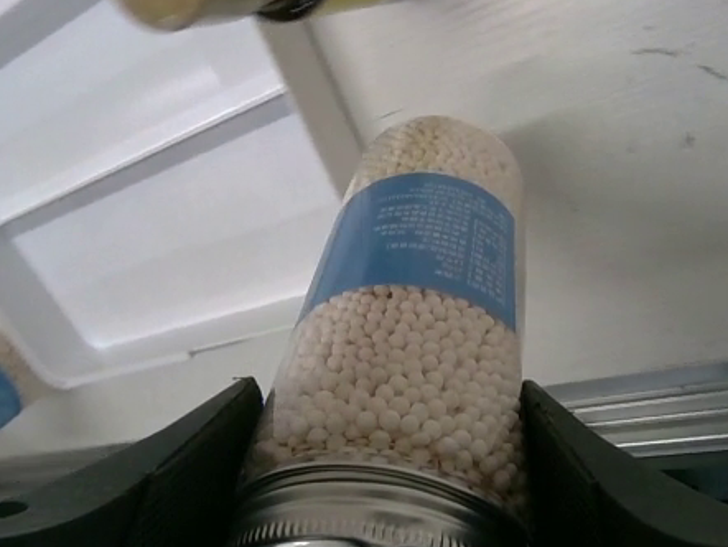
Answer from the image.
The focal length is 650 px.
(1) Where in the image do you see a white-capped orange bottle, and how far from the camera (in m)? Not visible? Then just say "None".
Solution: None
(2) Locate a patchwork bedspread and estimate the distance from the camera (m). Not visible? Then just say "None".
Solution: None
